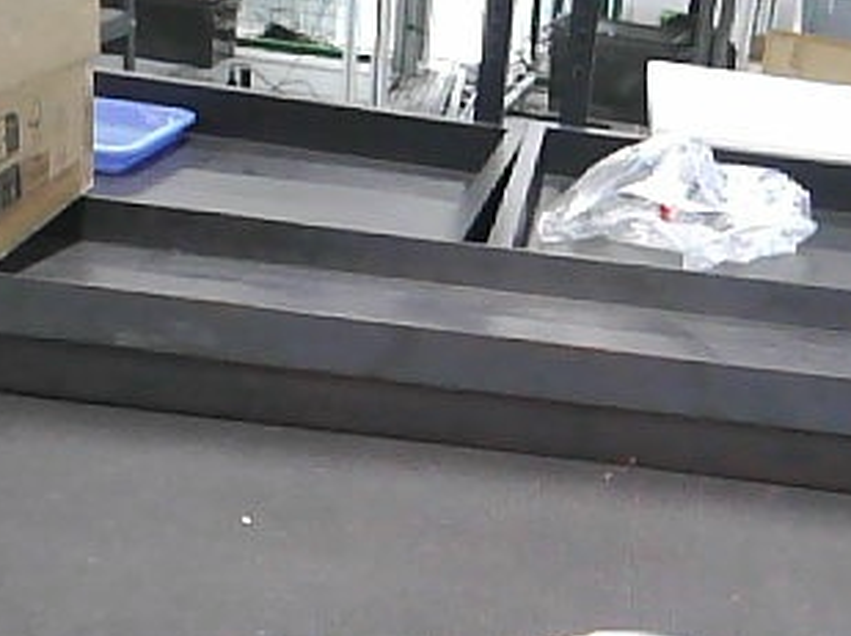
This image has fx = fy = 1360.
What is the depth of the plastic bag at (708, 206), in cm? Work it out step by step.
True span: about 27.1 cm
Edge pixels: (577, 181), (812, 227)
Span in pixels = sqrt((812 - 577)^2 + (227 - 181)^2) = 239 px
Depth = focal length * true span / span in pixels = 1360 * 27.1 / 239 = 154.2 cm
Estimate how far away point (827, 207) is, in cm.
176.5
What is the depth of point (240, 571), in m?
0.67
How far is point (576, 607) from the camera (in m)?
0.68
